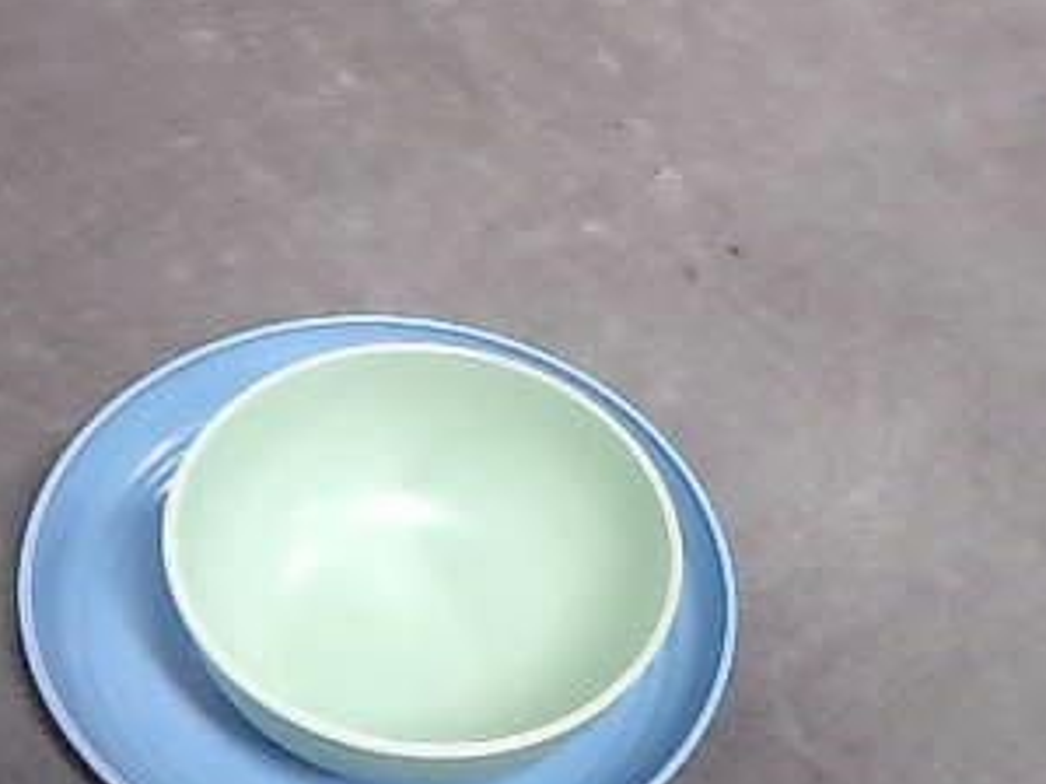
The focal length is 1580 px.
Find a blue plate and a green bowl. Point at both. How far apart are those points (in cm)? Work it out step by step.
Blue plate: at (134, 701), depth ≈ 42.8 cm
Green bowl: at (425, 551), depth ≈ 47.8 cm
Offset in the image plane ≈ 8.1 cm
Depth offset = 47.8 − 42.8 = 5.0 cm
Straight-line distance = √(offset in the image plane² + depth offset²) = √(8.1² + 5.0²) = 9.5 cm
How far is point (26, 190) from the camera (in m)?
0.55
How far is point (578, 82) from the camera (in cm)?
64.9
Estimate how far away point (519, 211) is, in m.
0.59
